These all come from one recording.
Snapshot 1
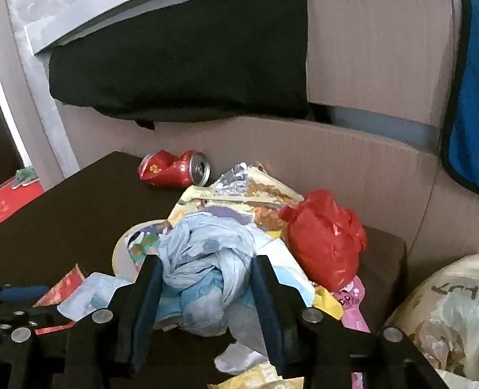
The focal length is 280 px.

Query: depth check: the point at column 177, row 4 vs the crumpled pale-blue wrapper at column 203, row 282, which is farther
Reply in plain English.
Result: I think the point at column 177, row 4.
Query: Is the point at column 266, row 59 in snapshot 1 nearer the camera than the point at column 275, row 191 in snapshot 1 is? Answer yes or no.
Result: yes
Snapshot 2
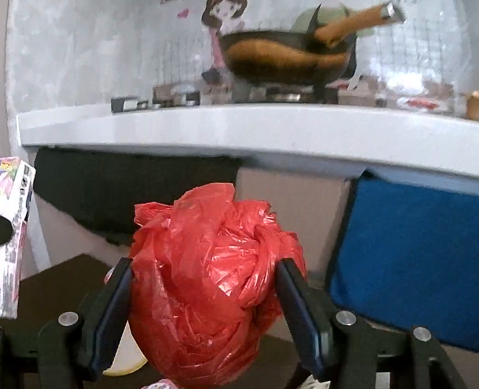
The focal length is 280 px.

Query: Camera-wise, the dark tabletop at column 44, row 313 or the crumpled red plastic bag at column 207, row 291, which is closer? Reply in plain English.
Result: It looks like the crumpled red plastic bag is nearer.
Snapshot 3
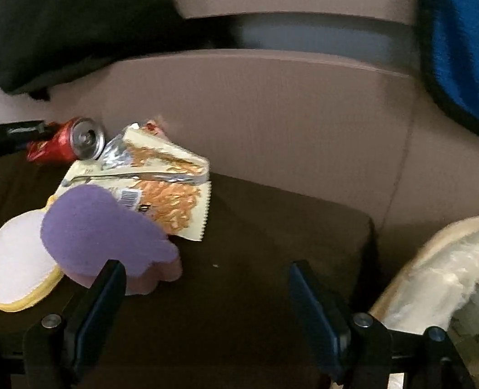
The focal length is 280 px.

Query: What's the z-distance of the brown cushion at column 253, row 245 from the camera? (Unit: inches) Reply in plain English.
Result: Somewhere near 7.8 in.
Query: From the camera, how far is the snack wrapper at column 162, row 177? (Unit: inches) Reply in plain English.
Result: About 9.4 in from the camera.
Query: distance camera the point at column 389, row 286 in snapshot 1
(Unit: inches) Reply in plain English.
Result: 9.9 in.
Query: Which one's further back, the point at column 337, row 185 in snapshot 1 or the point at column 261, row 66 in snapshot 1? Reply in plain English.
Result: I'd go with the point at column 337, row 185 in snapshot 1.
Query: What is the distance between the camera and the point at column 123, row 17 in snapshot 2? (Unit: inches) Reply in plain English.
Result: Estimated at 38.6 in.
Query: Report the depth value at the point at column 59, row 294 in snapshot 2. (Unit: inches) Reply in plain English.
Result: 18.6 in or so.
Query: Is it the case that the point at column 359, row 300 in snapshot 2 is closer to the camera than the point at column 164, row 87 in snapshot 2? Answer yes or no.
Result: yes
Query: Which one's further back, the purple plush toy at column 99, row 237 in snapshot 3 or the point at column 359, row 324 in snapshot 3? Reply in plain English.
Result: The purple plush toy at column 99, row 237 in snapshot 3.
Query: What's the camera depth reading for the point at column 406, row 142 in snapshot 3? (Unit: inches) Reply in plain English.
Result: Roughly 6.2 in from the viewpoint.
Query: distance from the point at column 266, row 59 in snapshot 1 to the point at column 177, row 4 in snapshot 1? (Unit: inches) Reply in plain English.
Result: Approximately 5.8 in.
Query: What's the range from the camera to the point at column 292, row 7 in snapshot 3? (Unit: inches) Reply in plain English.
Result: Approximately 5.3 in.
